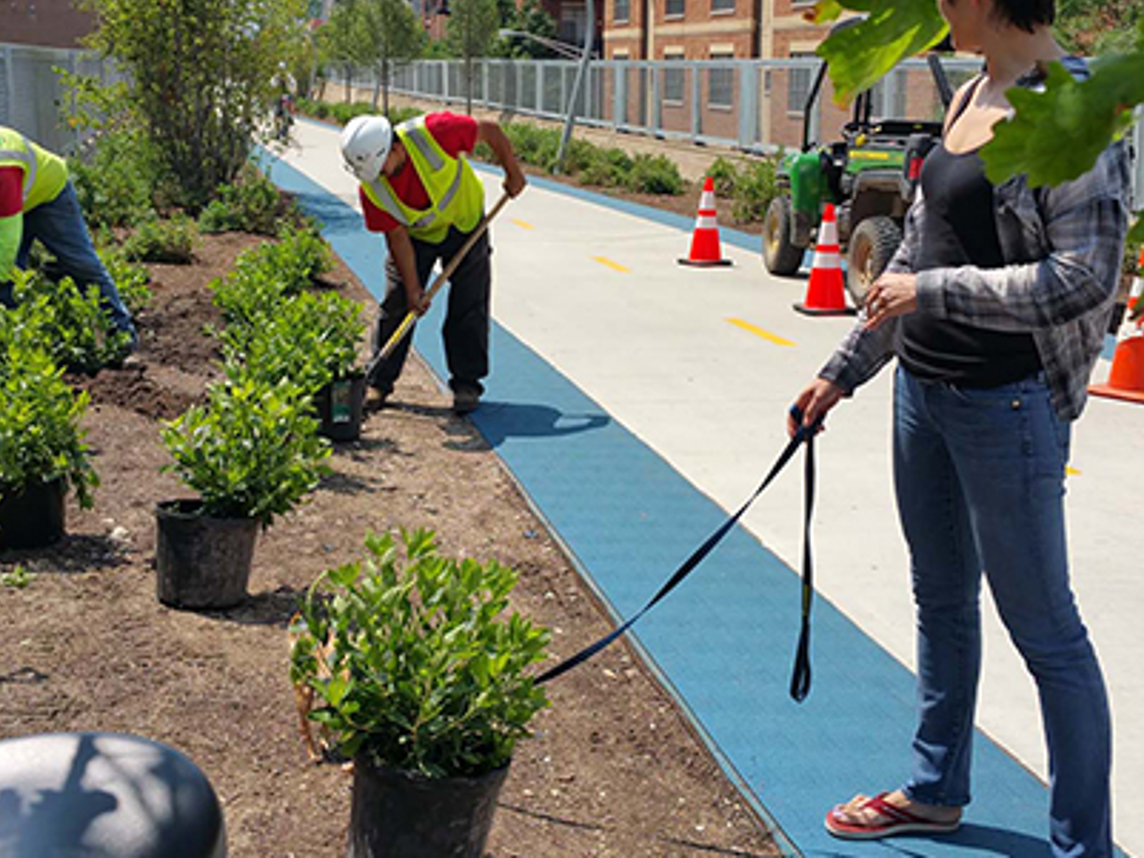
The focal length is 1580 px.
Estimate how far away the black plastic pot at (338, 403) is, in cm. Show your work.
Opposite edges: (348, 374), (348, 443)
Physical size: about 33.6 cm
Apparent size = 443 - 374 = 69 px
Distance from the camera = focal length * physical size / apparent size = 1580 * 33.6 / 69 = 769.4 cm
